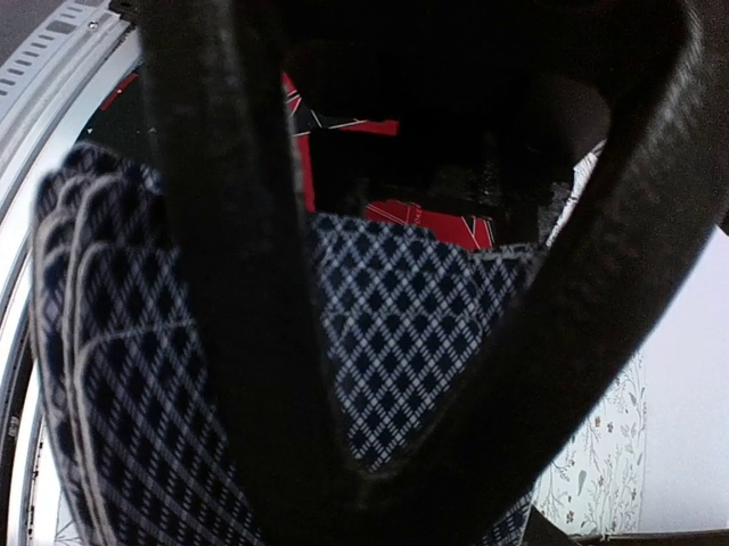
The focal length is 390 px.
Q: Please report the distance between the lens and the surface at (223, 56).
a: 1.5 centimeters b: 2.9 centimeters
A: b
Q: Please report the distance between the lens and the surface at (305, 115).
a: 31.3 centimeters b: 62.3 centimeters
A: a
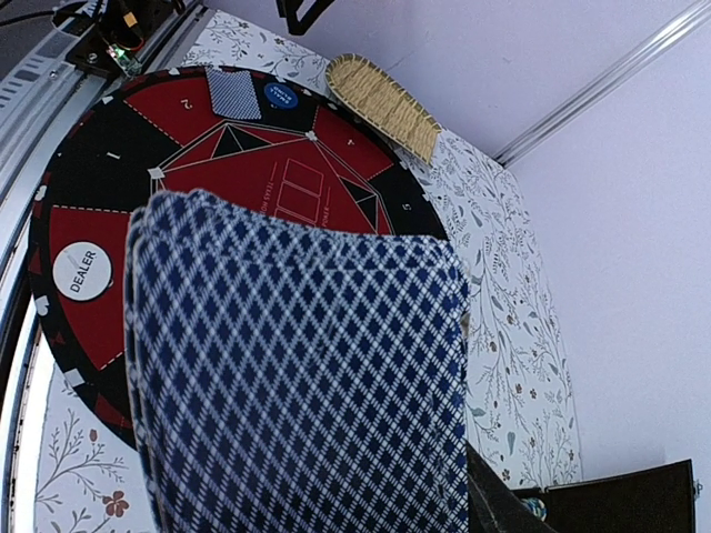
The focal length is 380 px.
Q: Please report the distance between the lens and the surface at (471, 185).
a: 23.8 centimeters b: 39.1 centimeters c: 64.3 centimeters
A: c
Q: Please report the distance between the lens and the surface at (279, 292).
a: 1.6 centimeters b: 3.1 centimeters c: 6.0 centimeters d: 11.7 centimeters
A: c
